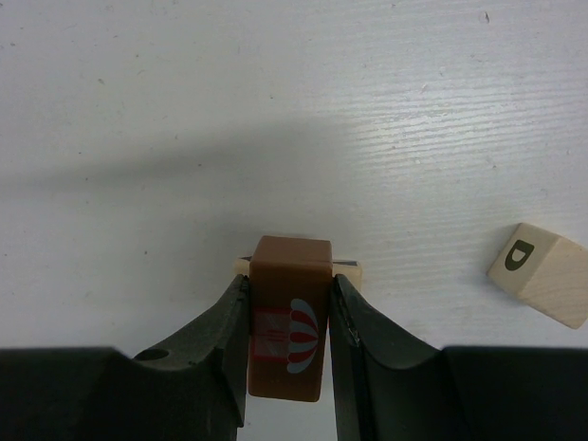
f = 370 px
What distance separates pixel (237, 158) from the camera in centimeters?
17.6 cm
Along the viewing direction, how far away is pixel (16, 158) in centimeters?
18.6 cm
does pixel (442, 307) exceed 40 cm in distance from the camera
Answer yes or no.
no
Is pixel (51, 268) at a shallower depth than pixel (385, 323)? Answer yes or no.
no
